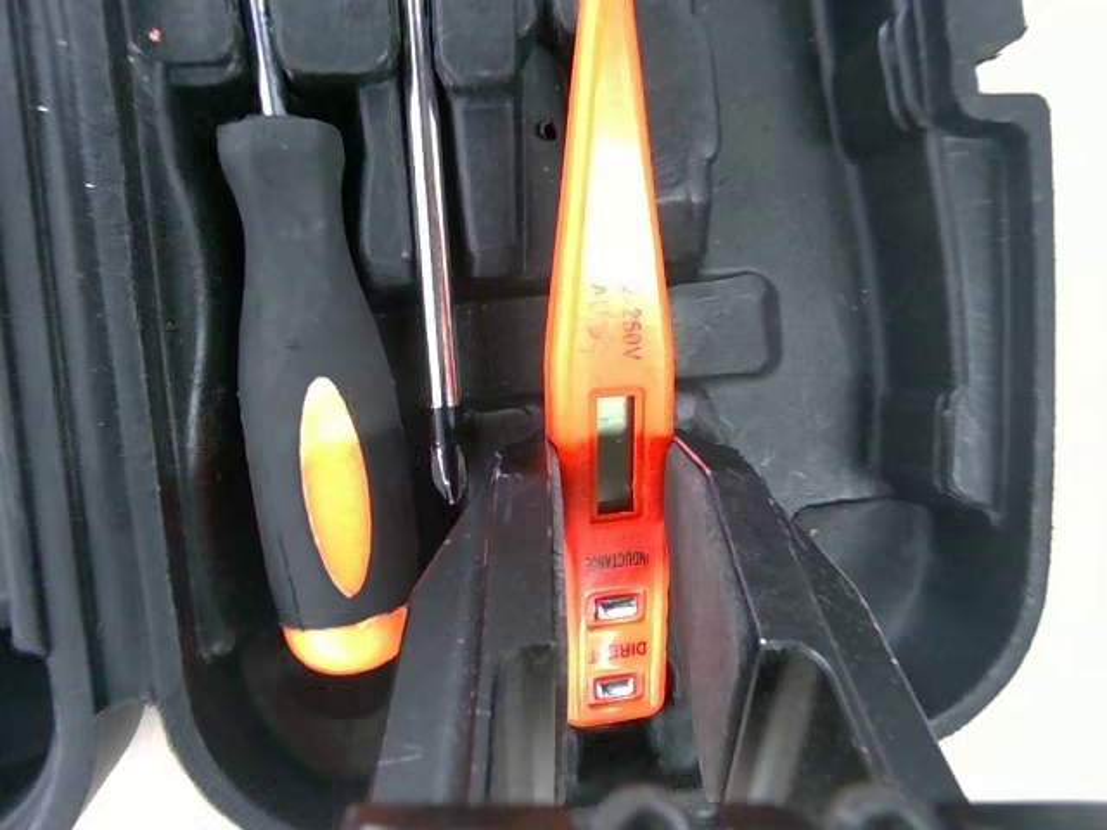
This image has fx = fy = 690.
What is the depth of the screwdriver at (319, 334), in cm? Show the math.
True size ≈ 1.9 cm
Endpoints: (238, 346), (375, 326)
Size in the image = √((375 − 238)² + (346 − 326)²) = 138 px
Distance from the camera = focal length × true size ÷ size in the image = 690 × 1.9 ÷ 138 = 9.5 cm
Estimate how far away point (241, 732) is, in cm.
9.6
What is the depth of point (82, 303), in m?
0.088
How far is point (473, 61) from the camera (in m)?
0.100
